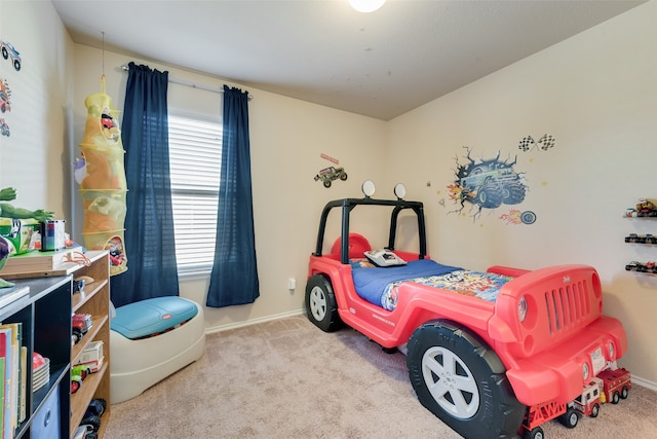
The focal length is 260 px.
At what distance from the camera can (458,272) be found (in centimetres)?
233

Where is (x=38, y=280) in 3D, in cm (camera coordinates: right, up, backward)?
(-100, -21, -91)

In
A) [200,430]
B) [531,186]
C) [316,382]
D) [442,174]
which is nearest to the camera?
[200,430]

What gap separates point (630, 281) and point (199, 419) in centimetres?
287

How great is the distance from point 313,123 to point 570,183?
8.19ft

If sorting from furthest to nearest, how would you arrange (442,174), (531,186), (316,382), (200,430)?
(442,174) > (531,186) > (316,382) > (200,430)

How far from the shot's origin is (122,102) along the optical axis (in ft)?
7.32

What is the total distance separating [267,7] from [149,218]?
184 cm

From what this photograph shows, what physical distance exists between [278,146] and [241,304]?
1.73 m

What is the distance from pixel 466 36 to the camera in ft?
6.59

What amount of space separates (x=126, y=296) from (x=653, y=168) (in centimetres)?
386

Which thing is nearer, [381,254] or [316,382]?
[316,382]

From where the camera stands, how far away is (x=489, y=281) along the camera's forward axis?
200cm

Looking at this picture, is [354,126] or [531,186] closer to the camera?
[531,186]

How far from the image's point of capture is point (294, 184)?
3035mm

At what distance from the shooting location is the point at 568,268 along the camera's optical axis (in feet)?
5.05

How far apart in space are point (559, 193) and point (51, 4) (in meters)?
3.80

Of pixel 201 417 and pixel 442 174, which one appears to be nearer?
pixel 201 417

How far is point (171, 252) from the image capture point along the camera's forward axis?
2.32m

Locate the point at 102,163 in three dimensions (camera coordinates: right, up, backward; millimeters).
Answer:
(-1467, 359, -1710)

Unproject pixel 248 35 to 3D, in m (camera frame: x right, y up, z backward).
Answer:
(-0.60, 1.38, -1.99)

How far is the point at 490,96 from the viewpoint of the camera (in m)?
2.54

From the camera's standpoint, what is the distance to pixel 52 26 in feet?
5.55
